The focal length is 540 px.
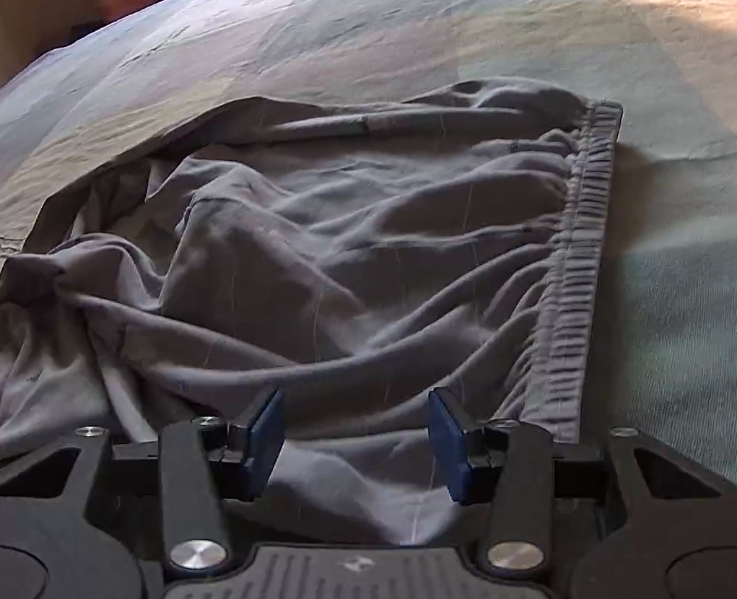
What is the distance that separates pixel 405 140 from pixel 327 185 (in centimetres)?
5.9

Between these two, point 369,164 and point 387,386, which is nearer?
point 387,386

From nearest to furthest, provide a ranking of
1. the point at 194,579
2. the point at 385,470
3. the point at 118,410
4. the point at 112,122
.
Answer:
the point at 194,579 → the point at 385,470 → the point at 118,410 → the point at 112,122

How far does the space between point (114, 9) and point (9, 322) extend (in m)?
2.50

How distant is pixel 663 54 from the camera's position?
34.0 cm

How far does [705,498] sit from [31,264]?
0.33 metres

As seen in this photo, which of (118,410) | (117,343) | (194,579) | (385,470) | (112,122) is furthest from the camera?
(112,122)

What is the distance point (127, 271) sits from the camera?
0.28m

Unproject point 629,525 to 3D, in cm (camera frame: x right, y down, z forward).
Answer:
(3.4, 3.0, 6.0)

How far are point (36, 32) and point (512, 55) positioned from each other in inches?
109.90

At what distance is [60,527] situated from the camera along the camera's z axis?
0.06 meters

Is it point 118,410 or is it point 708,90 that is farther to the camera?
point 708,90

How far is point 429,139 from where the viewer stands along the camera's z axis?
327 mm

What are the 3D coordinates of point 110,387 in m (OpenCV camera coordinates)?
(-0.122, 0.043, 0.234)

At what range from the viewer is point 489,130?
1.018ft

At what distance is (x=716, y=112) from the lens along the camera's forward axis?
0.28 m

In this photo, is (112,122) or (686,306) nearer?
(686,306)

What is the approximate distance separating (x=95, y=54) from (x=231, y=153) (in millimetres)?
972

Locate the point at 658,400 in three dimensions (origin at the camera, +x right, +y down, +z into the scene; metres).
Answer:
(0.109, 0.039, 0.178)

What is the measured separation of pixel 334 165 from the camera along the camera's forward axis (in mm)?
348

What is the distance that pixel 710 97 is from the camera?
0.29 metres

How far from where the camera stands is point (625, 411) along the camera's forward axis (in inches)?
7.11

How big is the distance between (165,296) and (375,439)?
13.6 centimetres
